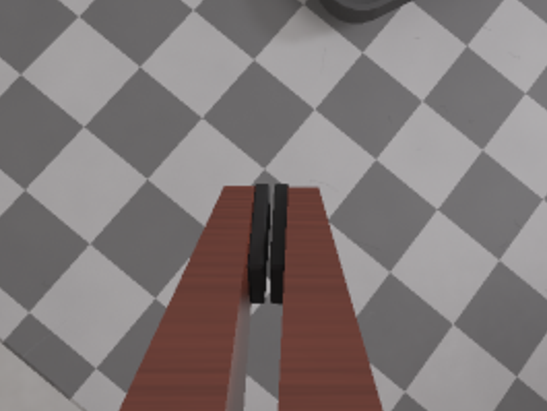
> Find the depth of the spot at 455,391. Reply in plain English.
The spot at 455,391 is at a depth of 28.3 cm.
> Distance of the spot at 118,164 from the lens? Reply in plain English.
Seen from the camera, the spot at 118,164 lies at a depth of 28.6 cm.
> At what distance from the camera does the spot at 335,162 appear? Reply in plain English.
The range from the camera to the spot at 335,162 is 29.1 cm.
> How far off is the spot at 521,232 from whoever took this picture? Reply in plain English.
The depth of the spot at 521,232 is 29.2 cm.
